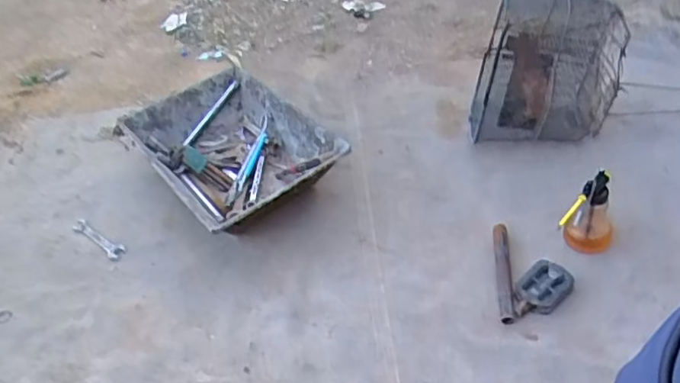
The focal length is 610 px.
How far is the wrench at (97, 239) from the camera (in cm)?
126.3
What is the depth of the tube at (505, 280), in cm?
101.7
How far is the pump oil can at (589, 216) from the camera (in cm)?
98.7
